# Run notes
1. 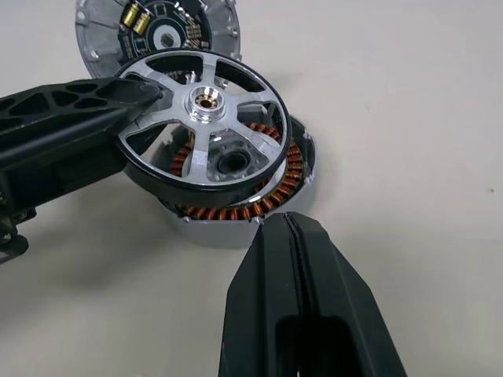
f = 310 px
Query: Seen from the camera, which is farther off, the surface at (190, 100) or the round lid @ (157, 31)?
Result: the round lid @ (157, 31)
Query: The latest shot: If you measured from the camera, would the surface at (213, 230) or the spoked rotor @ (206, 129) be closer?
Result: the spoked rotor @ (206, 129)
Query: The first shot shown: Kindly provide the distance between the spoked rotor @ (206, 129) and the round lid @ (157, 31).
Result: roughly 8.3 cm
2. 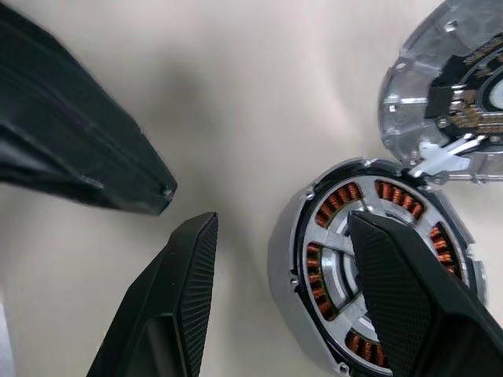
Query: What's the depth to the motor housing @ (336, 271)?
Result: roughly 11.8 cm
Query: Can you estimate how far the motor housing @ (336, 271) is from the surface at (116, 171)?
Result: roughly 8.9 cm
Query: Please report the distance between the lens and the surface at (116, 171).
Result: roughly 6.5 cm
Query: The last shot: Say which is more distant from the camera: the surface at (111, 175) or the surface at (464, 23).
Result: the surface at (464, 23)
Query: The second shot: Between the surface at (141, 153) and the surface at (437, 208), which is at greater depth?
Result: the surface at (437, 208)
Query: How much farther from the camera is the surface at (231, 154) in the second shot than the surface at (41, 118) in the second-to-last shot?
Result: 4.9 cm
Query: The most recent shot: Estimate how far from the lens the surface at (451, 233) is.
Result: roughly 13.7 cm
